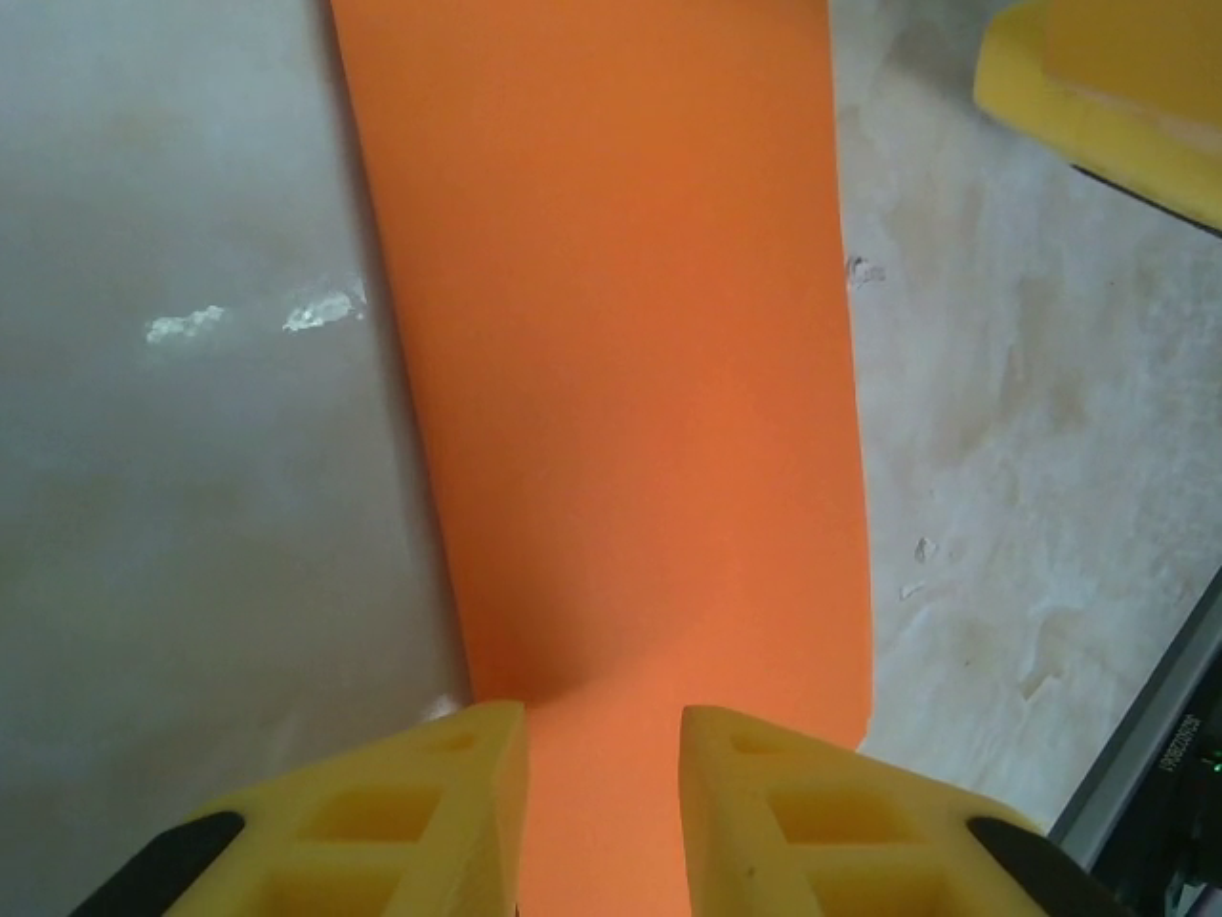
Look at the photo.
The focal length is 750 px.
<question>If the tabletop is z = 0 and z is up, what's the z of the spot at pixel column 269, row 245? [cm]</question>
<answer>~0.0 centimetres</answer>
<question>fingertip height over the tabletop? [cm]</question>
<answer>~2.1 centimetres</answer>
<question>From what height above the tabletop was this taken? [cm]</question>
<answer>~8.8 centimetres</answer>
